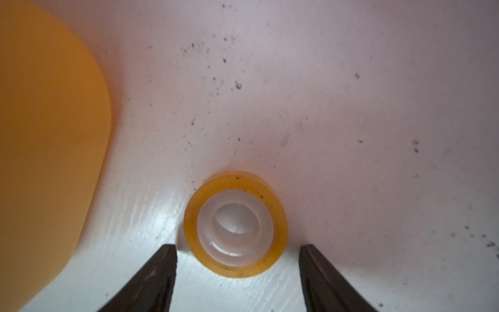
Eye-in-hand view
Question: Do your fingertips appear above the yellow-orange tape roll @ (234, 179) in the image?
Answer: no

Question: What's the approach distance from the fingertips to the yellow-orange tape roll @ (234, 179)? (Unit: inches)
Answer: 0.4

